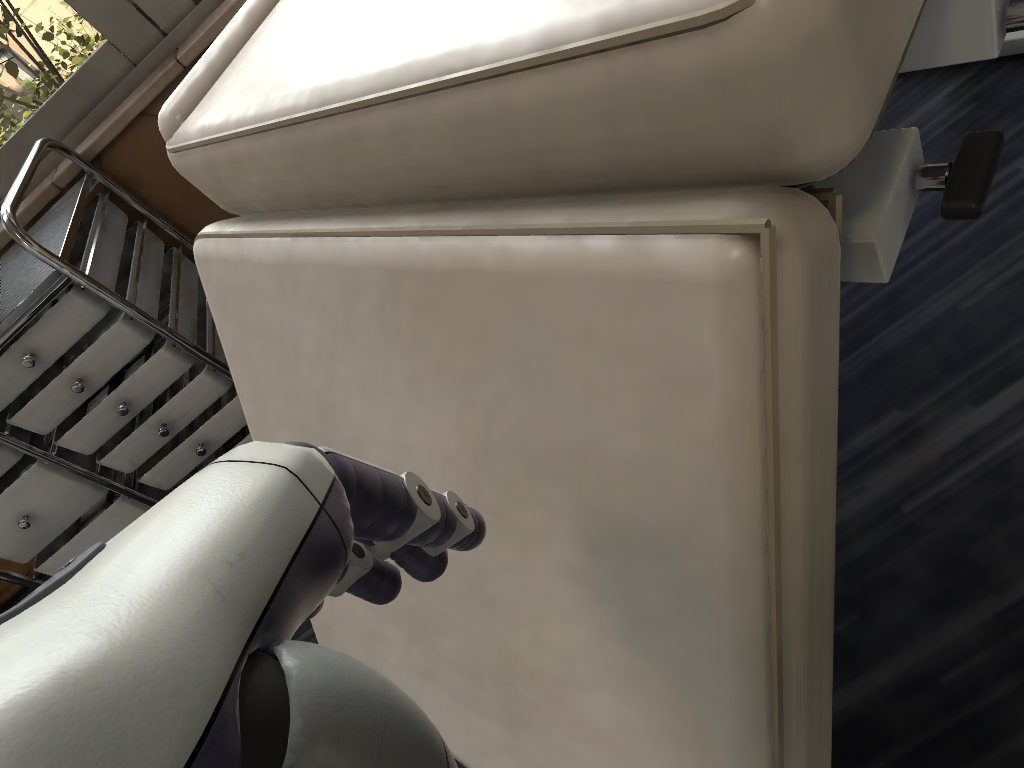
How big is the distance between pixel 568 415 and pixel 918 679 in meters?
0.498

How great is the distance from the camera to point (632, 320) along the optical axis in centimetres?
30.9

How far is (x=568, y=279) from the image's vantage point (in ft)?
1.070

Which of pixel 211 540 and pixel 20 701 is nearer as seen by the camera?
pixel 20 701

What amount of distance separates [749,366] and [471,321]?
16.4 centimetres

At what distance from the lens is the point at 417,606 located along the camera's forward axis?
0.574m

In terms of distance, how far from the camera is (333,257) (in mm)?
467

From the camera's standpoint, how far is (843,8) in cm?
23.8

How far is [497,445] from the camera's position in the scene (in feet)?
1.357

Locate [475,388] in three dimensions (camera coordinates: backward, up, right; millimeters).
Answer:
(-408, -3, -22)

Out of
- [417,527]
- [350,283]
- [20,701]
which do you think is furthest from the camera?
[350,283]

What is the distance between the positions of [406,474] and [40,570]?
4.529 feet

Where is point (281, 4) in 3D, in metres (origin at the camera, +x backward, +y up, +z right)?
(-0.625, 0.349, -0.212)

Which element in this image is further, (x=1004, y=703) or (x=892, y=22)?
(x=1004, y=703)

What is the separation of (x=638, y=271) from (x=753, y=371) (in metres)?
0.065

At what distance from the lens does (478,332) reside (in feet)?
1.270

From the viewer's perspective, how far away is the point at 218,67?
61.0 centimetres

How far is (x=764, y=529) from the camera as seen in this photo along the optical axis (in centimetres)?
30.8

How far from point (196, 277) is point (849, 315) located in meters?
1.106

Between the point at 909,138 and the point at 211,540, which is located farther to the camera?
the point at 909,138

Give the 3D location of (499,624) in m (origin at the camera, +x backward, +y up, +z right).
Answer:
(-0.490, -0.174, -0.009)

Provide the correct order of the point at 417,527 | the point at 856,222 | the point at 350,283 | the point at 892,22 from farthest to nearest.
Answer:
the point at 350,283 → the point at 856,222 → the point at 892,22 → the point at 417,527

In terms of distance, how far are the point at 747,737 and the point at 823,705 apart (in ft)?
0.167
